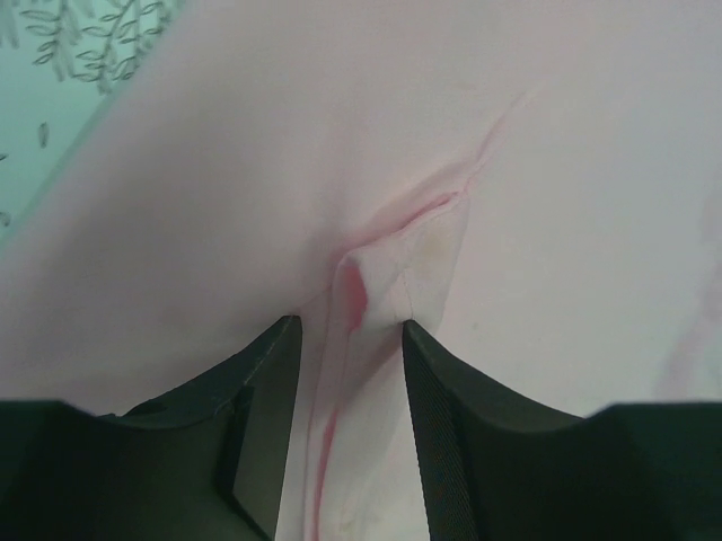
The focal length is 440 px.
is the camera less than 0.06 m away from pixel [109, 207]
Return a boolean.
False
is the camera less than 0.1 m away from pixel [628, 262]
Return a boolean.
False
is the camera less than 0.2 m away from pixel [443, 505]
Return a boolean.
True
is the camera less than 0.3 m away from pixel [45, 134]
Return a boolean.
True
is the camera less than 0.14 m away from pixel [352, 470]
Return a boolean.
False
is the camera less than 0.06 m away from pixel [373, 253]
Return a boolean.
False
